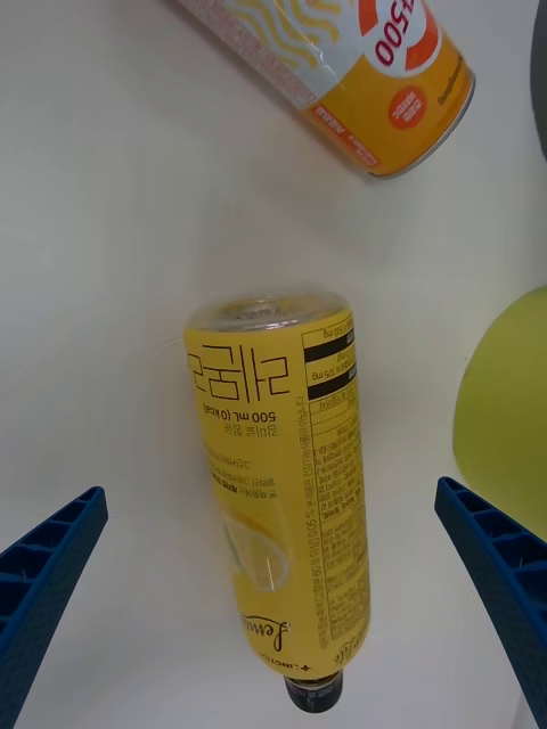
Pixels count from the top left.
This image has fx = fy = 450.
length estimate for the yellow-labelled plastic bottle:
204 mm.
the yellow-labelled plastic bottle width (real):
57 mm.
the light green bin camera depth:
243 mm.
